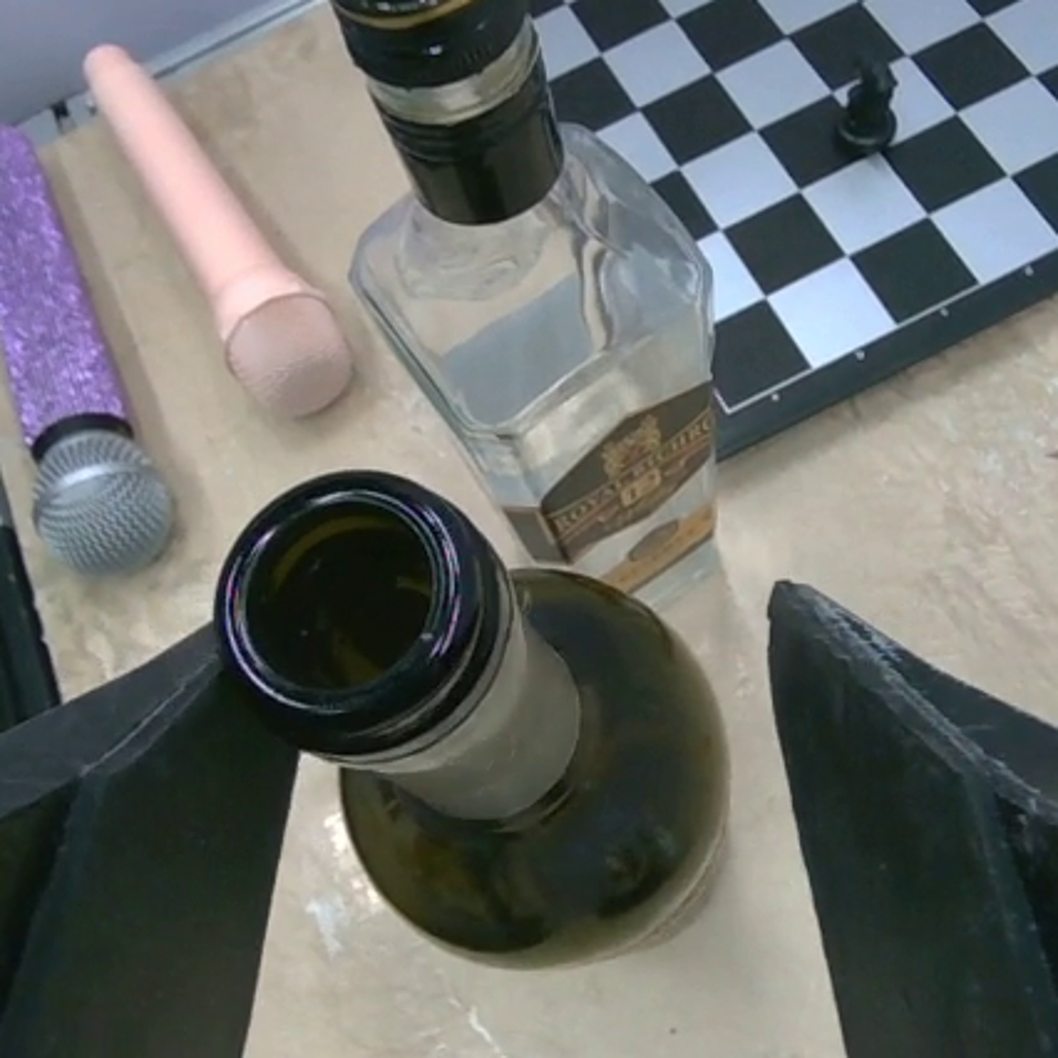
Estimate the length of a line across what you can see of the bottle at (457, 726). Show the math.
Physical span ~ 6.4 cm
Edges: (343, 804), (639, 604)
Span in the image = sqrt((639 - 343)**2 + (804 - 604)**2) = 357 px
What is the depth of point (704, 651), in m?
0.385
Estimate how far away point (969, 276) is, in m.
0.401
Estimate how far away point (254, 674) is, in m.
0.103
